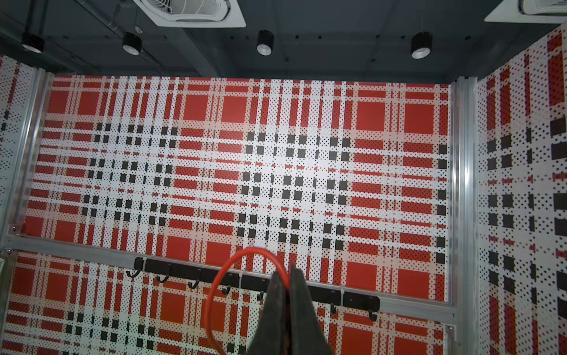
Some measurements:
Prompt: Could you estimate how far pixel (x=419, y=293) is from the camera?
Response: About 450 mm

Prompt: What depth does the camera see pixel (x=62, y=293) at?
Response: About 571 mm

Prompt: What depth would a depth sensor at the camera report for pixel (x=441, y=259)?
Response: About 451 mm

